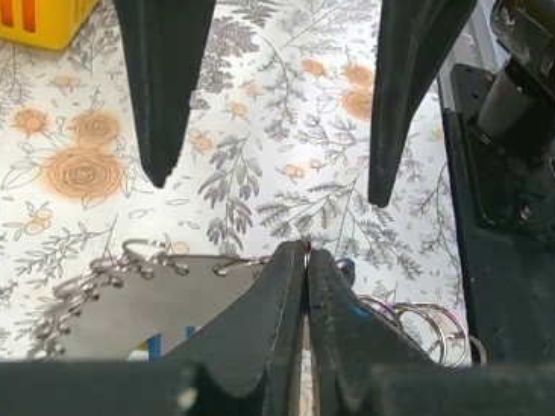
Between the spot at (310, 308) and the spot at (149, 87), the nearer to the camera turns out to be the spot at (310, 308).
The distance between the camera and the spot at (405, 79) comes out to 13.3 centimeters.
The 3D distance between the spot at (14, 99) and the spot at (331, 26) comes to 28.2 centimeters.
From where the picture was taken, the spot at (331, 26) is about 53.6 centimeters away.
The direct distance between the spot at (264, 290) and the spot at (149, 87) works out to 6.5 centimeters.
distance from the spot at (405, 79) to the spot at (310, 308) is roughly 6.0 centimeters
